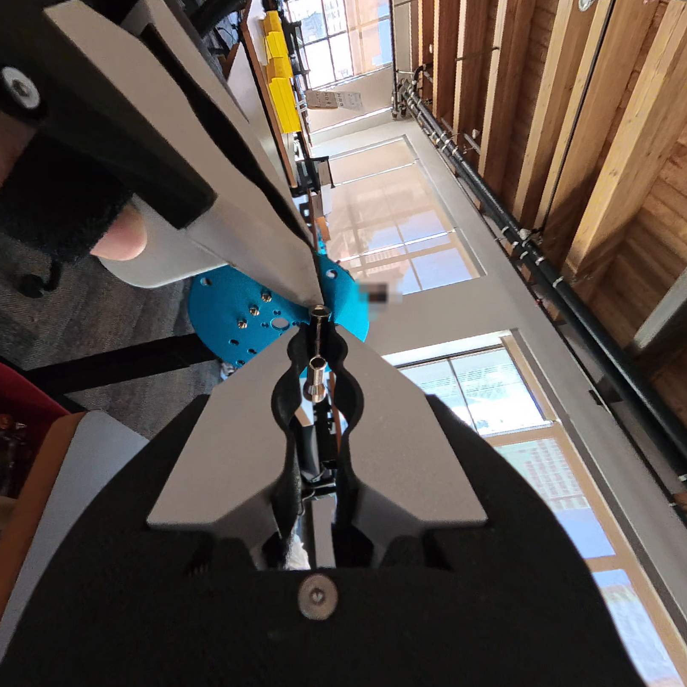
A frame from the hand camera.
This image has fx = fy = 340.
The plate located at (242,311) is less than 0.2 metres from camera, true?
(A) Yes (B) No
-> (A) Yes
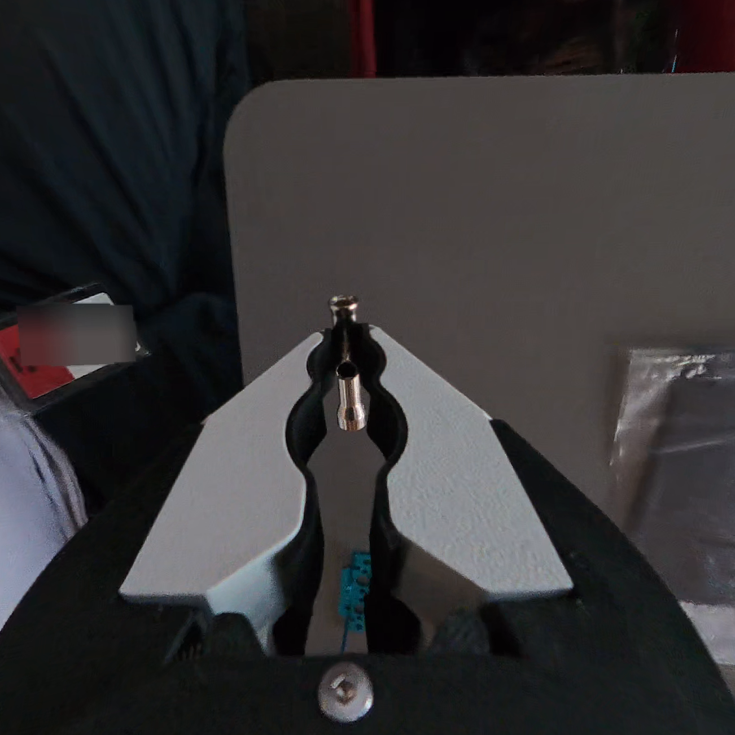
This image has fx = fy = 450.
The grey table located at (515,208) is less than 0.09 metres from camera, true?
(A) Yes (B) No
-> (B) No
